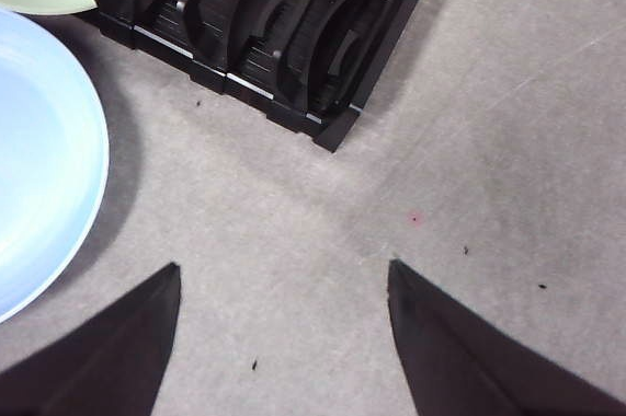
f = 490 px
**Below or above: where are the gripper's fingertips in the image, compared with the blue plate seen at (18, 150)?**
below

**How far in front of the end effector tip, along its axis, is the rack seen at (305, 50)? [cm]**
22.1cm

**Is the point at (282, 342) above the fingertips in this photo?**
nope

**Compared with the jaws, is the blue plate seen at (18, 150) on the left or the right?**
left

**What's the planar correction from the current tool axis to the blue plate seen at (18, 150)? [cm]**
left 16.1cm; down 3.1cm

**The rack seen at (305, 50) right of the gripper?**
yep

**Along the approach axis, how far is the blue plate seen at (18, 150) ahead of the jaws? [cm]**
17.8cm

